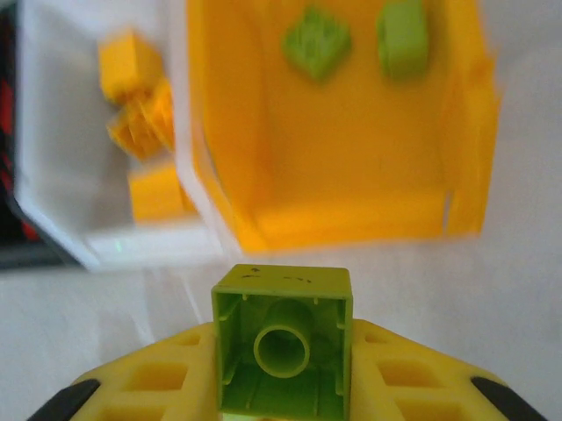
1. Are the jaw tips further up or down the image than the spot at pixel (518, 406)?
The jaw tips are further up in the image.
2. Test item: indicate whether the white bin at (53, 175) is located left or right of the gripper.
For the white bin at (53, 175), it's left.
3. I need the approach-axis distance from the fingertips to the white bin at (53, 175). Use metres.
Approx. 0.133 metres.
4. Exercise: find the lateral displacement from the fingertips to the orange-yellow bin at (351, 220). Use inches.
About 1.3 inches to the right, I think.
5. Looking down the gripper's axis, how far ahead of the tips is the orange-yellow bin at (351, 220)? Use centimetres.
Looks like 7.9 centimetres.
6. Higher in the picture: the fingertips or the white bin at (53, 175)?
The white bin at (53, 175) is higher in the picture.
